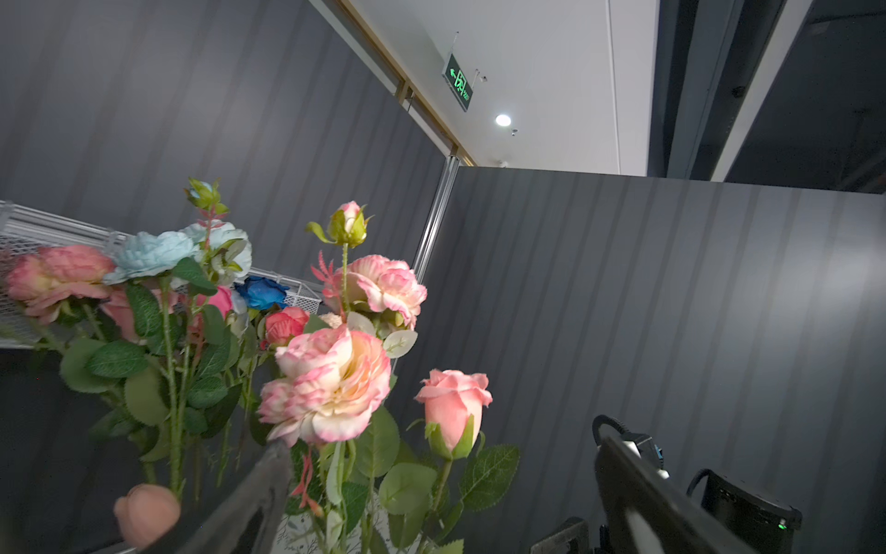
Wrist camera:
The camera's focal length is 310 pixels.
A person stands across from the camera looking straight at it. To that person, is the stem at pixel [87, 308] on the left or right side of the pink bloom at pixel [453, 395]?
right
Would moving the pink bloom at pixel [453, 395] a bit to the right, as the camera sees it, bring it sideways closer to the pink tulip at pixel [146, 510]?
no
